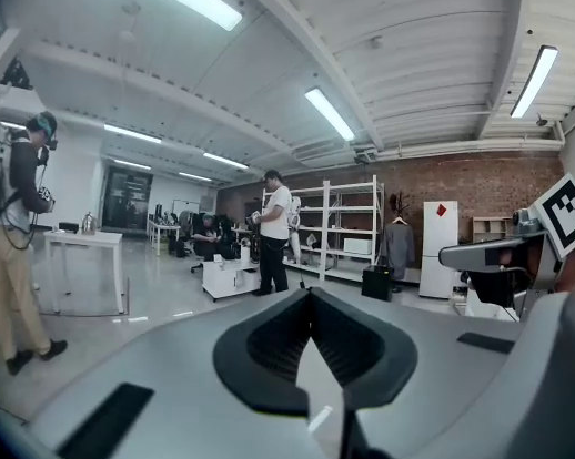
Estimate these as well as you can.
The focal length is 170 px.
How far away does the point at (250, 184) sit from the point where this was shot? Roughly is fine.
~5.6 m.
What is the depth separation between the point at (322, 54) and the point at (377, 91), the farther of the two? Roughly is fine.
~0.5 m.
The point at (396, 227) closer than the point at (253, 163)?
Yes.
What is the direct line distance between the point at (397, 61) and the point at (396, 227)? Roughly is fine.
~2.4 m.
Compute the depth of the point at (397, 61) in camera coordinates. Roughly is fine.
~1.0 m.
